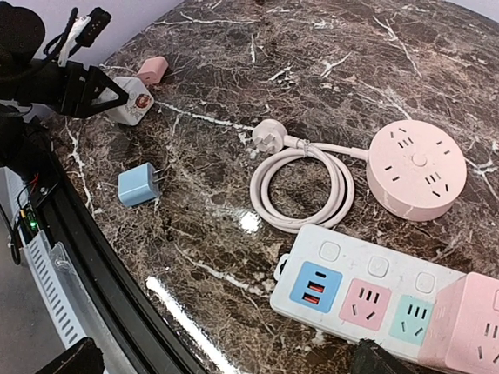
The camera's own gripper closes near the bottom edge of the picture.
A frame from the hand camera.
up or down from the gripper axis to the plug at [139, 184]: Down.
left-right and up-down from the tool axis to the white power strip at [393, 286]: Right: 5.0 in / down: 2.0 in.
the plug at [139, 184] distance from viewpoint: 13.0 in.
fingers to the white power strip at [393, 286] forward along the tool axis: 3.7 in.
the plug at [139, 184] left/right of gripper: Left.
